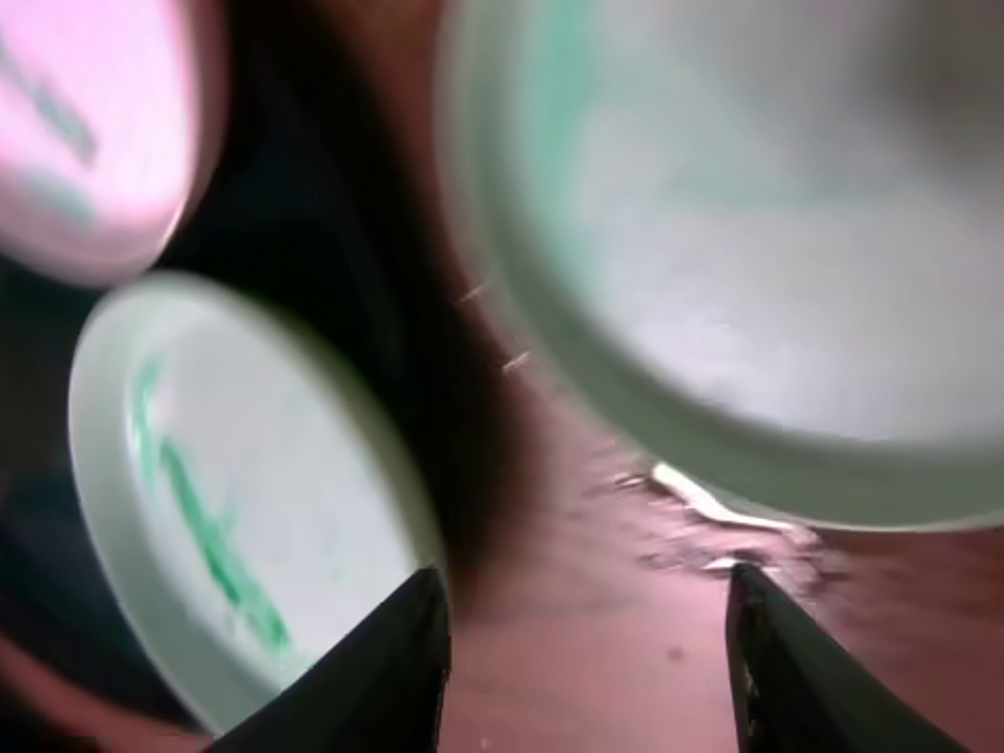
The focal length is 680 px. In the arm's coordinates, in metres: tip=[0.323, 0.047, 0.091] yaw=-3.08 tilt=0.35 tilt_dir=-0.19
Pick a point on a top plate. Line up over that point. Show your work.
Top plate: at (862, 241)
Where the gripper would land: (697, 391)
Gap right in the picture: about 0.036 m
Gap up in the picture: about 0.041 m
Picture right, in the arm's axes = (cos(yaw), sin(yaw)) = (cos(-3.08), sin(-3.08)) = (-0.998, -0.062)
Picture up, in the arm's axes = (-sin(yaw), cos(yaw)) = (0.062, -0.998)
Move = gap right * picture right + gap up * picture up = 0.036 * (-0.998, -0.062) + 0.041 * (0.062, -0.998) = (-0.033, -0.043) m
Goal = tip + move = (0.323, 0.047) + (-0.033, -0.043) = (0.290, 0.004) m
Distance to move = sqrt((-0.033)^2 + (-0.043)^2) = 0.054 m
Lined up already (within 0.02 m)? 0.054 >= 0.02, so no
